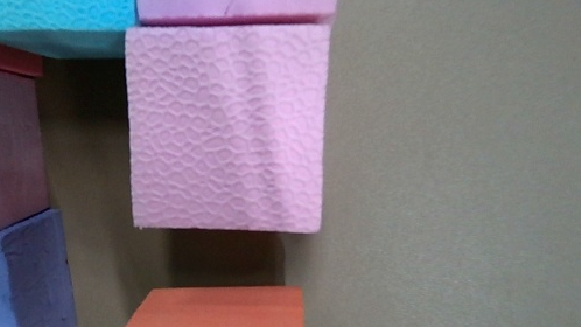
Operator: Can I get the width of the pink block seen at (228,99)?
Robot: Maybe 5.7 cm.
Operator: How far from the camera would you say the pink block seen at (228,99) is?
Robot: Maybe 13.1 cm.
